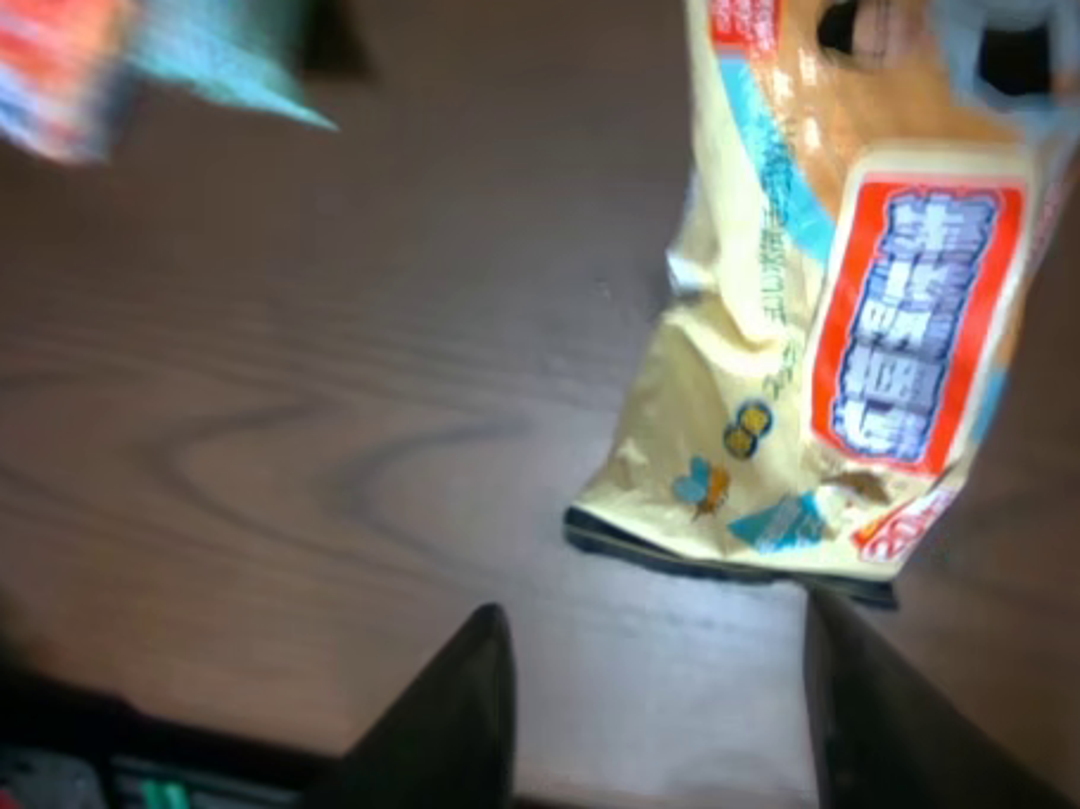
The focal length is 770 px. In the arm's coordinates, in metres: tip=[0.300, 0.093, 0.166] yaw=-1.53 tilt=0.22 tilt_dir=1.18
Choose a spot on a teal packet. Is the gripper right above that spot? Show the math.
Teal packet: at (226, 1)
Where the gripper would land: (739, 334)
Error right in the image ~ -0.152 m
Error up in the image ~ 0.094 m
Image right, in the arm's axes = (cos(yaw), sin(yaw)) = (cos(-1.53), sin(-1.53)) = (0.041, -0.999)
Image up, in the arm's axes = (-sin(yaw), cos(yaw)) = (0.999, 0.041)
Move = error right * image right + error up * image up = -0.152 * (0.041, -0.999) + 0.094 * (0.999, 0.041) = (0.088, 0.156) m
Goal = tip + move = (0.300, 0.093) + (0.088, 0.156) = (0.388, 0.249) m
Distance to move = sqrt(0.088**2 + 0.156**2) = 0.179 m
Lined up (within 0.02 m)? 0.179 >= 0.02, so no
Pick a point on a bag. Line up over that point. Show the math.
Bag: at (900, 72)
Where the gripper would land: (739, 334)
Error right in the image ~ 0.036 m
Error up in the image ~ 0.073 m
Image right, in the arm's axes = (cos(yaw), sin(yaw)) = (cos(-1.53), sin(-1.53)) = (0.041, -0.999)
Image up, in the arm's axes = (-sin(yaw), cos(yaw)) = (0.999, 0.041)
Move = error right * image right + error up * image up = 0.036 * (0.041, -0.999) + 0.073 * (0.999, 0.041) = (0.074, -0.033) m
Goal = tip + move = (0.300, 0.093) + (0.074, -0.033) = (0.374, 0.060) m
Distance to move = sqrt(0.074**2 + (-0.033)**2) = 0.081 m
Lined up already (within 0.02 m)? 0.081 >= 0.02, so no
